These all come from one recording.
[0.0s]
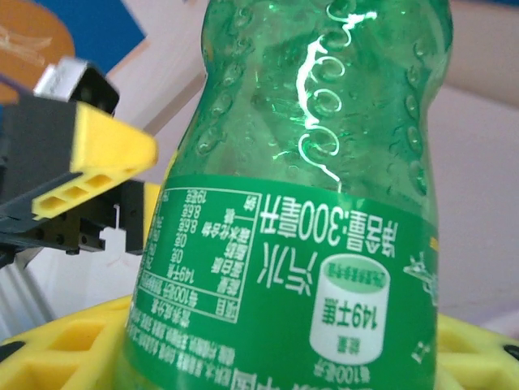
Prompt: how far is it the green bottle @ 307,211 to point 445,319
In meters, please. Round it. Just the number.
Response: 0.05

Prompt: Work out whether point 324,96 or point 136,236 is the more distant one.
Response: point 136,236

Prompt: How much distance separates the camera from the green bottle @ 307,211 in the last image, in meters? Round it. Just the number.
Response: 0.06

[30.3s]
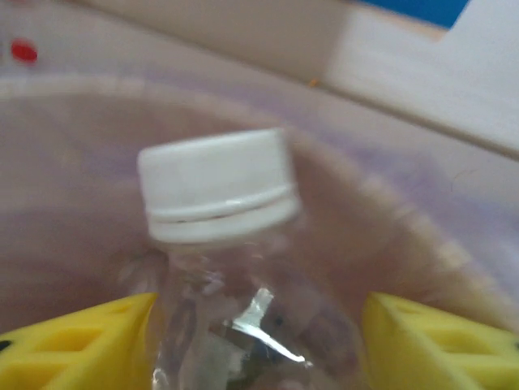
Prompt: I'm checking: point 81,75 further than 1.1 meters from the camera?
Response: Nope

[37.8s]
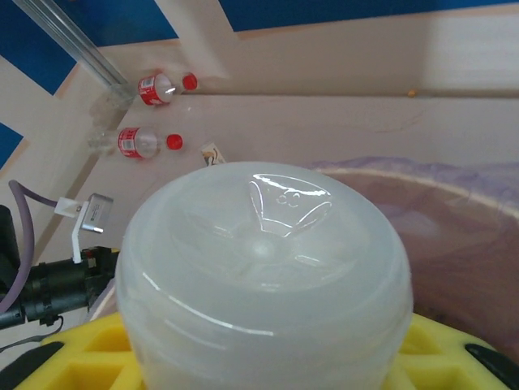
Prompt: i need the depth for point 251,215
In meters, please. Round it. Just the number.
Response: 0.09

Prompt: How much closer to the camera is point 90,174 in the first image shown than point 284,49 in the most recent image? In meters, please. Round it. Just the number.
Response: 0.39

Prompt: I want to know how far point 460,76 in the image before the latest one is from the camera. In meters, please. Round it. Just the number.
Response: 0.39

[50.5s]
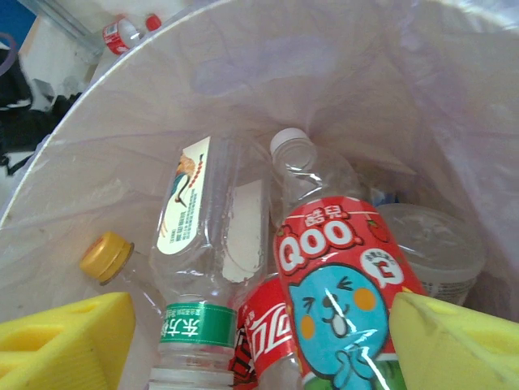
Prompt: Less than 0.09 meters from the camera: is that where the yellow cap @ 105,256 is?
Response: Nope

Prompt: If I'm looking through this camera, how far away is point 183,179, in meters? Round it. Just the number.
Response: 0.20

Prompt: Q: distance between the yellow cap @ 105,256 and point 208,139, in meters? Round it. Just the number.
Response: 0.10

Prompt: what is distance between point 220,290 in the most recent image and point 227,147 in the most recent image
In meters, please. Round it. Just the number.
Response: 0.09

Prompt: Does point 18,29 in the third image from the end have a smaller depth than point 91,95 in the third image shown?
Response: Yep

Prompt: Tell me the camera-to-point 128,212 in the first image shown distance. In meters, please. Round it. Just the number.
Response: 0.26

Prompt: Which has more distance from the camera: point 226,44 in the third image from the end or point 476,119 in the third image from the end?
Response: point 226,44 in the third image from the end

